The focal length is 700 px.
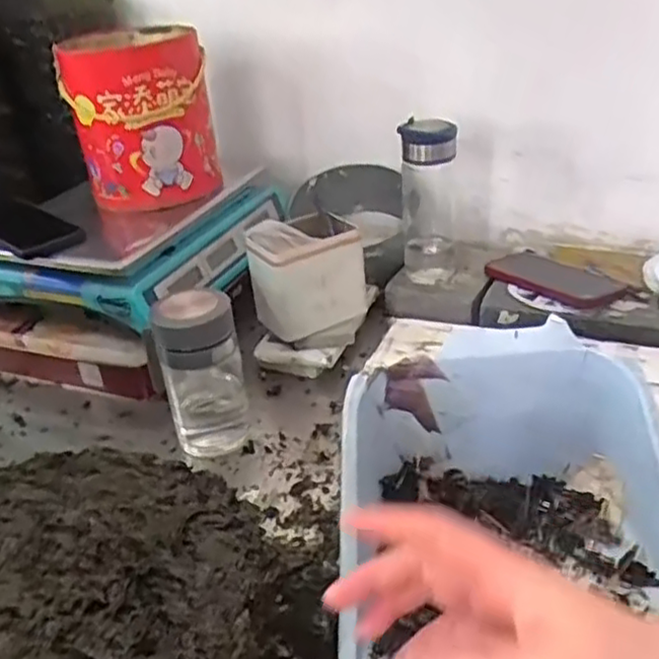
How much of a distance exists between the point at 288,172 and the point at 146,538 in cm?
96.0

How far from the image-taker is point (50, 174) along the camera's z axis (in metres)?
1.142

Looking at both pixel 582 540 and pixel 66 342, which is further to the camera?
pixel 66 342

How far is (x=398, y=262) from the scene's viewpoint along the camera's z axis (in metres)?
0.973

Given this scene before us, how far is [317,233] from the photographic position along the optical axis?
0.846 m

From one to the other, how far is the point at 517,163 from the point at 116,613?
852mm

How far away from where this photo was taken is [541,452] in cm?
63.5

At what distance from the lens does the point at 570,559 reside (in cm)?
56.2

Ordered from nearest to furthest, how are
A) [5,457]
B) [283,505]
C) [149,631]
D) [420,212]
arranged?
[149,631], [283,505], [5,457], [420,212]

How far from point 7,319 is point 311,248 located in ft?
1.340

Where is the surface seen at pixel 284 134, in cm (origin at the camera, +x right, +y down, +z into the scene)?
(-7.6, -32.9, 118.4)

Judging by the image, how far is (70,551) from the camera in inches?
14.96

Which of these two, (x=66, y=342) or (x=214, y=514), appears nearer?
(x=214, y=514)

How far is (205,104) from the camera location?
87.4 cm

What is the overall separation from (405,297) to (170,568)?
2.091 ft

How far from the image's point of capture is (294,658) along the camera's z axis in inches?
19.90

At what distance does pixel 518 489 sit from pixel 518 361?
0.115 meters

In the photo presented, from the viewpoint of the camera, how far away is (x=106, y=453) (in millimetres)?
447

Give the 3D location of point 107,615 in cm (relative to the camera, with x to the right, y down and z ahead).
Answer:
(-10.7, 13.8, 34.0)

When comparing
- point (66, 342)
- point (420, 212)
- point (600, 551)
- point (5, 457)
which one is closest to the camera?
point (600, 551)

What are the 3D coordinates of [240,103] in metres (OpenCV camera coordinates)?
(-0.151, -0.383, 1.194)

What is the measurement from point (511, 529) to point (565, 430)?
9.9cm

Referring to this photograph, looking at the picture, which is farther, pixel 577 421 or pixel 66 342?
pixel 66 342
